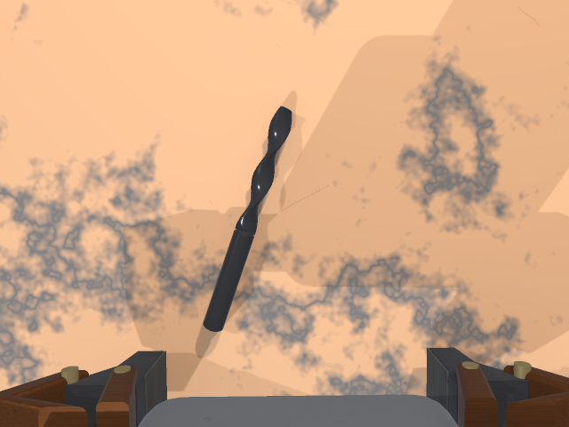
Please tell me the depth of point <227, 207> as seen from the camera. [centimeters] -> 15.6 cm
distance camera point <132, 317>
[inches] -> 6.3 in
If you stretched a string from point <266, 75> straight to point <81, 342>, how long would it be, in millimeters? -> 114 mm
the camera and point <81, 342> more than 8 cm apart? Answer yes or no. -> Yes
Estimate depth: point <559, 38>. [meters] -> 0.147 m
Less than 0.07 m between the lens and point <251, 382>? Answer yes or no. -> No
